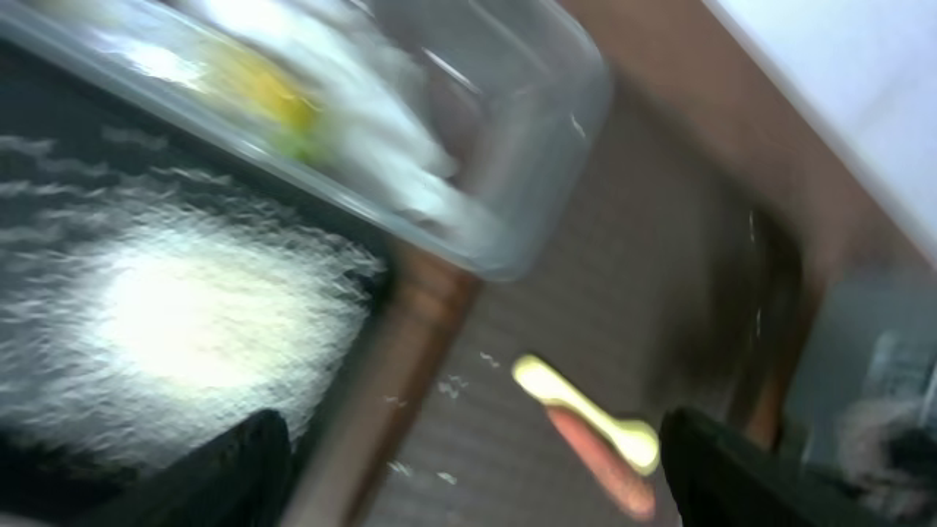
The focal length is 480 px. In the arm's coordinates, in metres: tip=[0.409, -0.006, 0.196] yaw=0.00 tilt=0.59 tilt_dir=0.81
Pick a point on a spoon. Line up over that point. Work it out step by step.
Spoon: pixel (630, 434)
Spot straight below the gripper: (325, 309)
Gap right in the image: about 0.225 m
Gap up in the image: about -0.108 m
Image right, in the arm's axes = (cos(yaw), sin(yaw)) = (cos(0.00), sin(0.00)) = (1.000, 0.000)
Image up, in the arm's axes = (-sin(yaw), cos(yaw)) = (0.000, 1.000)
Move = gap right * image right + gap up * image up = 0.225 * (1.000, 0.000) + (-0.108) * (0.000, 1.000) = (0.225, -0.108) m
Target = tip + move = (0.409, -0.006) + (0.225, -0.108) = (0.634, -0.114) m
Distance to move = sqrt(0.225^2 + (-0.108)^2) = 0.250 m
Lined up to begin with (within 0.02 m)? 0.250 >= 0.02, so no
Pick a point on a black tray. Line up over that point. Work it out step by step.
Black tray: pixel (53, 107)
Spot straight below the gripper: (325, 309)
Gap right in the image: about -0.123 m
Gap up in the image: about 0.101 m
Image right, in the arm's axes = (cos(yaw), sin(yaw)) = (cos(0.00), sin(0.00)) = (1.000, 0.000)
Image up, in the arm's axes = (-sin(yaw), cos(yaw)) = (0.000, 1.000)
Move = gap right * image right + gap up * image up = -0.123 * (1.000, 0.000) + 0.101 * (0.000, 1.000) = (-0.123, 0.101) m
Target = tip + move = (0.409, -0.006) + (-0.123, 0.101) = (0.286, 0.095) m
Distance to move = sqrt((-0.123)^2 + 0.101^2) = 0.159 m
Lined up to begin with (within 0.02 m)? 0.159 >= 0.02, so no
